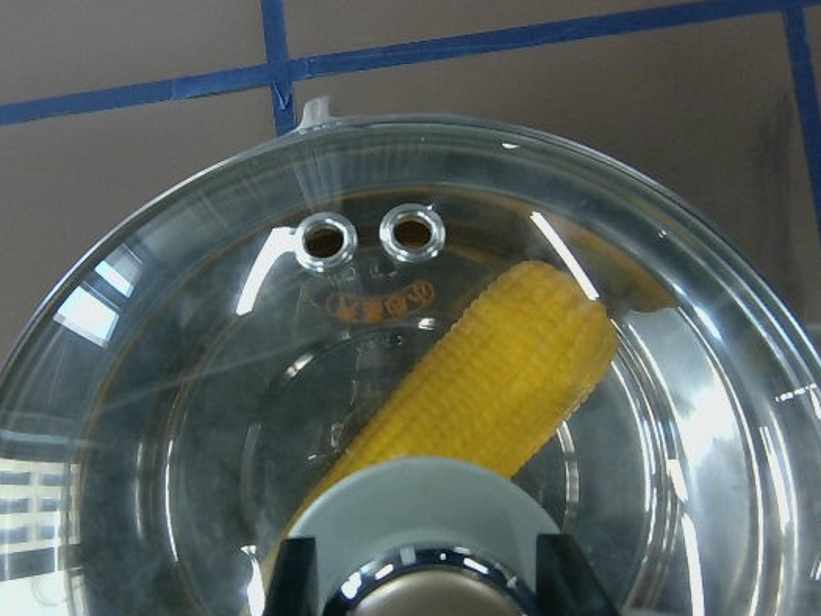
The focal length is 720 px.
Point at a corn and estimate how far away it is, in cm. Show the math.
Location: (494, 385)
Endpoints: (407, 375), (515, 472)
Size in pixels = sqrt((515 - 407)^2 + (472 - 375)^2) = 145 px
True size ≈ 4.9 cm
Distance from the camera = focal length * true size / size in pixels = 720 * 4.9 / 145 = 24.3 cm
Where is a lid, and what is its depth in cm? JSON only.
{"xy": [182, 402], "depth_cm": 26.1}
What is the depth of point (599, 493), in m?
0.27
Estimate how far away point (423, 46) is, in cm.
33.7
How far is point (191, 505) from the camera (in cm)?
27.2
